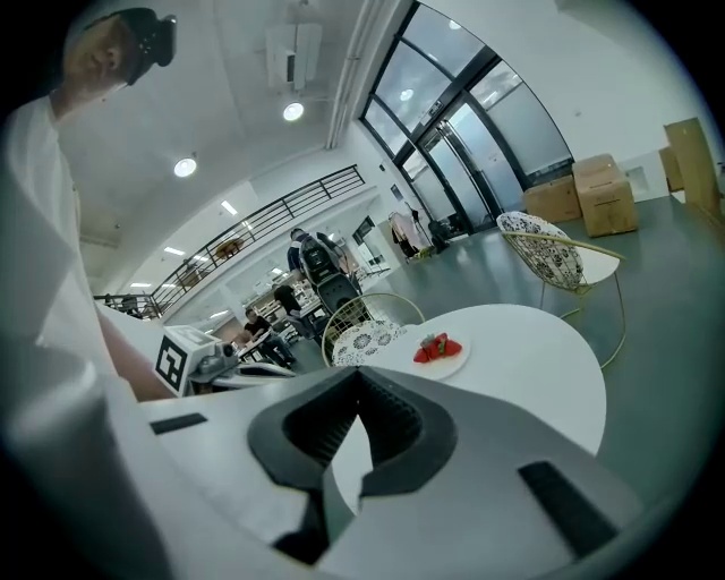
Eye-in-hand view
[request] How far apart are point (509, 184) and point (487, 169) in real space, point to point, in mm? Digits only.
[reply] 484
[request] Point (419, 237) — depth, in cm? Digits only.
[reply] 426.2
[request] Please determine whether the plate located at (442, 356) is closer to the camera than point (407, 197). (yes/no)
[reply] Yes.
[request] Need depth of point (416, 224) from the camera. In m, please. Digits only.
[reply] 4.116
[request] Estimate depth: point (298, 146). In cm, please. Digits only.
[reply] 420.7
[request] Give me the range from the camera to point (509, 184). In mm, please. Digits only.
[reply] 2220
